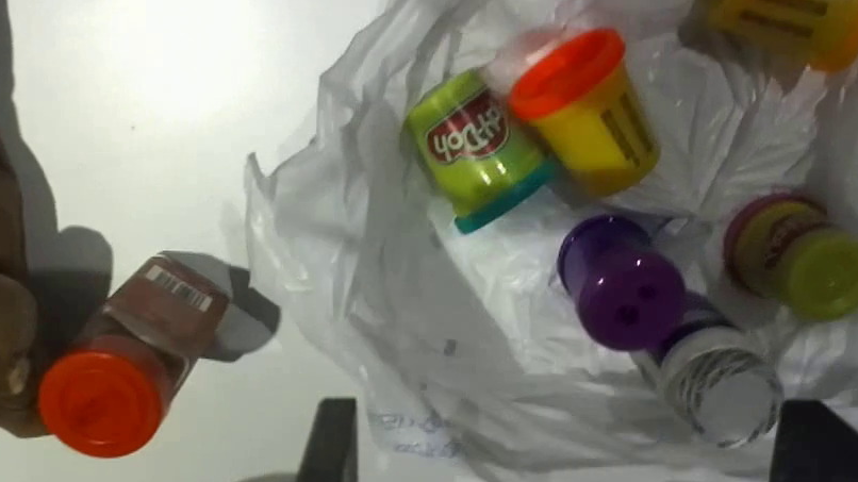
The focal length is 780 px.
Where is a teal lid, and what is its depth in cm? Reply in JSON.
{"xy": [506, 202], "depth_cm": 31.9}
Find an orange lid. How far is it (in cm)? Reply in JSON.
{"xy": [570, 75], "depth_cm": 31.4}
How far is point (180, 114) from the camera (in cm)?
34.8
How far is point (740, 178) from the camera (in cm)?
36.5
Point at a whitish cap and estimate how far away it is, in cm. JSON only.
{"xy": [723, 388], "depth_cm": 31.1}
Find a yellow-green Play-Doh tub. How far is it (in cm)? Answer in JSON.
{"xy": [803, 254], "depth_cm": 32.7}
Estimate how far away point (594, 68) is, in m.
0.306
